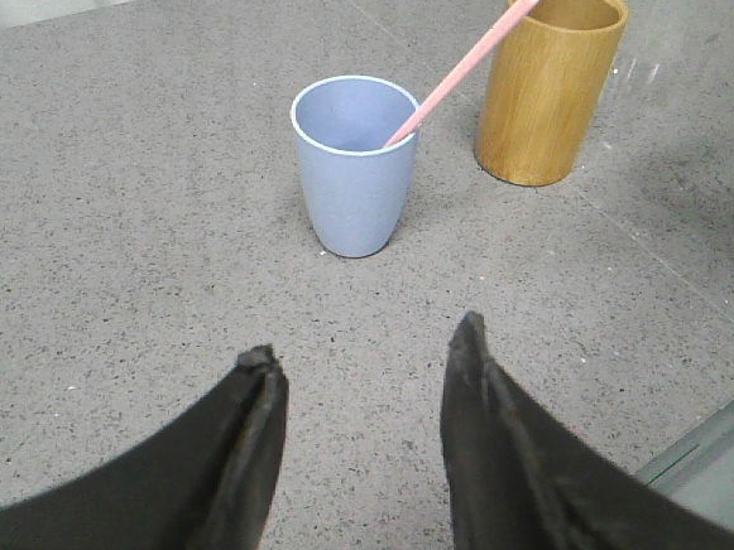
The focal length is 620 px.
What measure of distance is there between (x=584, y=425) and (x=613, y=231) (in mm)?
166

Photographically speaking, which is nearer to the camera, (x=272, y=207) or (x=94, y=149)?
(x=272, y=207)

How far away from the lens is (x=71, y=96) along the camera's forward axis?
1.790ft

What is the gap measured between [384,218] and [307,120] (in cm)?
8.0

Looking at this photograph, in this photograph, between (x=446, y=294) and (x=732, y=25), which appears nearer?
(x=446, y=294)

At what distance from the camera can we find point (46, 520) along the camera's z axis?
2.56 inches

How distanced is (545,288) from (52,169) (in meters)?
0.382

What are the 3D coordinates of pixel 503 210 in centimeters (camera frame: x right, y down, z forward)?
(10.4, -5.0, 47.1)

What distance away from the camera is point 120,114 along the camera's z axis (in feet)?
1.746

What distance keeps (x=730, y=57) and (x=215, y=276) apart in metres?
0.562

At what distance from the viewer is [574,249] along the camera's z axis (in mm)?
447

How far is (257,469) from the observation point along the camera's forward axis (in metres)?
0.097

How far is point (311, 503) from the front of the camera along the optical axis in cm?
32.8

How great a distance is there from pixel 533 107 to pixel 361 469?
0.272 meters

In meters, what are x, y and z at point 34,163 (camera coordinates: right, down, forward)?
(-0.259, -0.088, 0.489)

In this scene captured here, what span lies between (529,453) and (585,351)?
0.331 m

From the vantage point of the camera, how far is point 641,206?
478mm

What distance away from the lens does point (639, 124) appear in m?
0.546

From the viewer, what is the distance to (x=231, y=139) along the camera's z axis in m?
0.516

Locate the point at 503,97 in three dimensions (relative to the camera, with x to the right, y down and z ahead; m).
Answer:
(0.099, -0.129, 0.446)

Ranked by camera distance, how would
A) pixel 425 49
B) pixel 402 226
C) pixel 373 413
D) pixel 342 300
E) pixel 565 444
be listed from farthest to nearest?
pixel 425 49 > pixel 402 226 > pixel 342 300 > pixel 373 413 > pixel 565 444

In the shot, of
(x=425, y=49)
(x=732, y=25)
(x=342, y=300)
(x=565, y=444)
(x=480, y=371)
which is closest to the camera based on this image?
(x=565, y=444)

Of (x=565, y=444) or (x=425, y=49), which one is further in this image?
(x=425, y=49)
